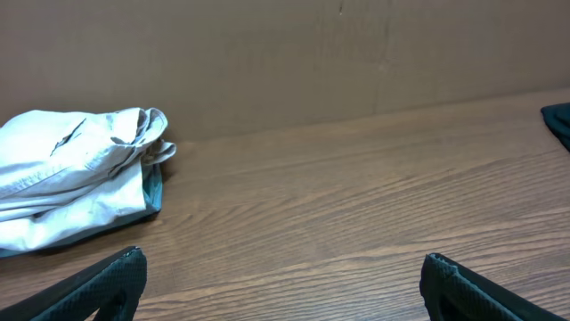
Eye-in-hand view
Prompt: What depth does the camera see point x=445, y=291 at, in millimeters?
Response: 82 mm.

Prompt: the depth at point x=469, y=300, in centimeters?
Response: 7.1 cm.

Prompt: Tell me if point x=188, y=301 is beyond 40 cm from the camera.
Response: No.

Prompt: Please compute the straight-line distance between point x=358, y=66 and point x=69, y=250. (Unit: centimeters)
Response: 56.8 cm.

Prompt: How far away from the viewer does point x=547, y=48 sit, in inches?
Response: 26.9 in.

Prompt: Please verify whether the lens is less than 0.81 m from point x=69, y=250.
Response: Yes.

